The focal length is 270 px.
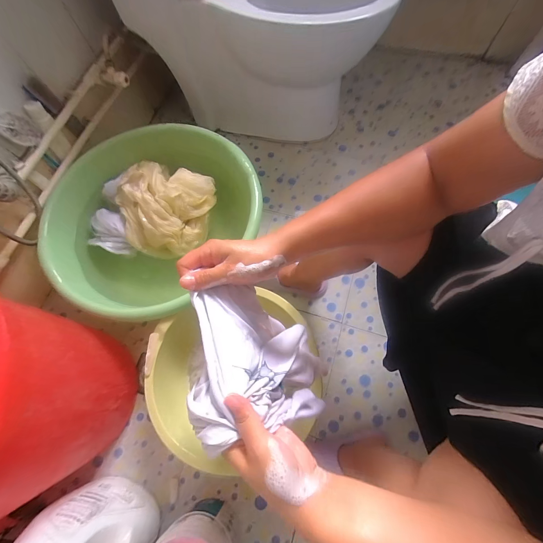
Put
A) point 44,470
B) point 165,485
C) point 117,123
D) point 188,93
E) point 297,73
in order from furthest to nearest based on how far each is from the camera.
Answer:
point 117,123
point 188,93
point 297,73
point 165,485
point 44,470

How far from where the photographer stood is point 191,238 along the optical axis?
0.733 m

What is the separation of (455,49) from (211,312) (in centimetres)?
140.0

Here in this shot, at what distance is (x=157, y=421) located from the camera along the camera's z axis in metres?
0.564

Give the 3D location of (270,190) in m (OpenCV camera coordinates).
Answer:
(-0.005, -0.284, 0.935)

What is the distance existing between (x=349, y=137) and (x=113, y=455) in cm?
121.9

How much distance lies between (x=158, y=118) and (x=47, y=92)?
461 mm

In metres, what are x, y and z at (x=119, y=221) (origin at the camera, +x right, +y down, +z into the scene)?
(-0.429, -0.141, 0.755)

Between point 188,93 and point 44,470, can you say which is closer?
point 44,470

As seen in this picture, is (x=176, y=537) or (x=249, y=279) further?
(x=176, y=537)

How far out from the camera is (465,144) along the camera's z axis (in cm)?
26.6

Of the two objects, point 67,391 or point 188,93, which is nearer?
point 67,391

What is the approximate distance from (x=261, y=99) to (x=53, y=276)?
0.790 m

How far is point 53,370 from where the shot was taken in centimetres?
45.3

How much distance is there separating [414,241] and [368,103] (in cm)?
90.3

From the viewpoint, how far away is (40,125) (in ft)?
2.292

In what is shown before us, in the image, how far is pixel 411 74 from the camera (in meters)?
1.027

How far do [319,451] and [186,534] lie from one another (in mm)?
318

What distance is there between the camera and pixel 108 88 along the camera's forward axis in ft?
2.575

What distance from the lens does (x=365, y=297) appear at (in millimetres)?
789

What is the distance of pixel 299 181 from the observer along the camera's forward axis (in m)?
0.946

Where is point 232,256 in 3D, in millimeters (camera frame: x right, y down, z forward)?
(-42, -17, 288)

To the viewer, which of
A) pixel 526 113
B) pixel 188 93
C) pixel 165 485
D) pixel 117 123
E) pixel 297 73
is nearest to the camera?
pixel 526 113
